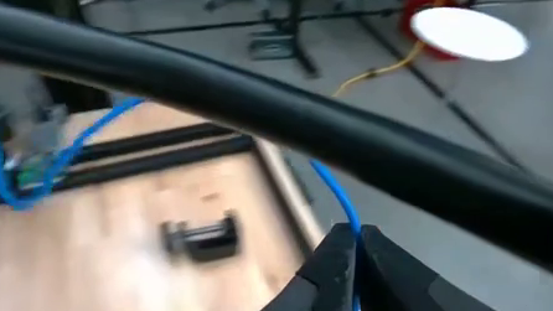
nearer to lens (the spot at (546,19) / the spot at (356,45)): the spot at (356,45)
range to the spot at (169,141): 0.696 meters
true distance the spot at (96,202) to the spot at (465,83): 2.342 meters
closest to lens, the spot at (465,83) or the spot at (259,202): the spot at (259,202)
the spot at (96,202) depth: 0.608 meters
dist the spot at (169,141) to the spot at (153,157): 0.043 meters
